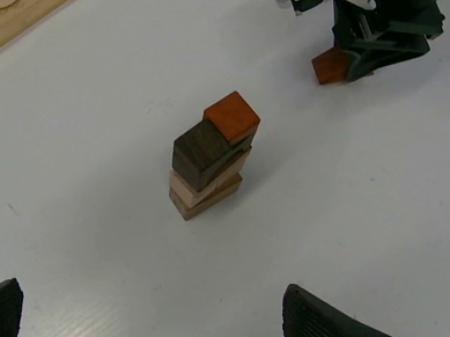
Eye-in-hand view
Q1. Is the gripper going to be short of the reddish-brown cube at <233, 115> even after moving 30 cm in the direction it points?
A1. No

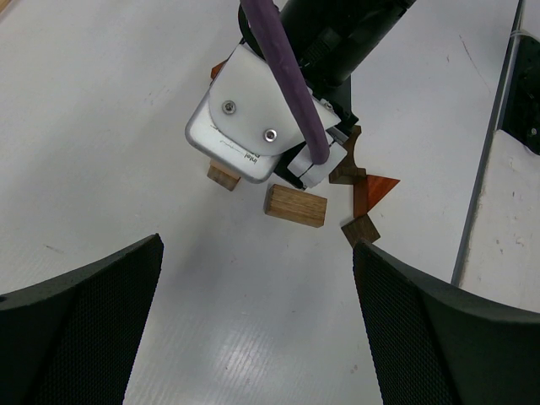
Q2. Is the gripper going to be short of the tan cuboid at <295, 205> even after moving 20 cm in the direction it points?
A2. No

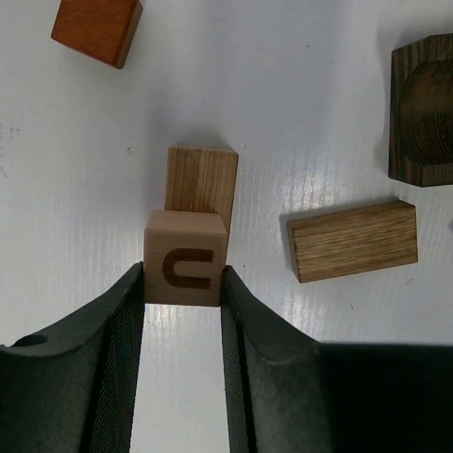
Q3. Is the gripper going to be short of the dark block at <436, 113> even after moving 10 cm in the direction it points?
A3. No

